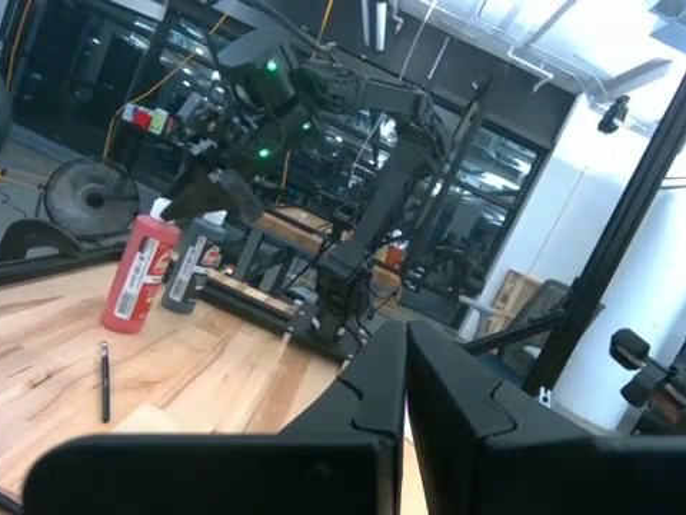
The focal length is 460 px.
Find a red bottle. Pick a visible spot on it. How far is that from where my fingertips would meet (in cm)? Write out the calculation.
Where the fingertips would meet: at (413, 343), depth ≈ 11.0 cm
Red bottle: at (156, 235), depth ≈ 52.8 cm
Forward = object depth - fingertip depth = 52.8 - 11.0 = 41.8 cm
Right of the fingertips ≈ -25.5 cm
Down from the fingertips ≈ -5.0 cm
Distance = √(forward² + right² + down²) = √(41.8² + (-25.5)² + (-5.0)²) = 49.2 cm
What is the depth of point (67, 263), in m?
0.635
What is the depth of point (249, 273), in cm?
223.5
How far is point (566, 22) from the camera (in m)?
3.458
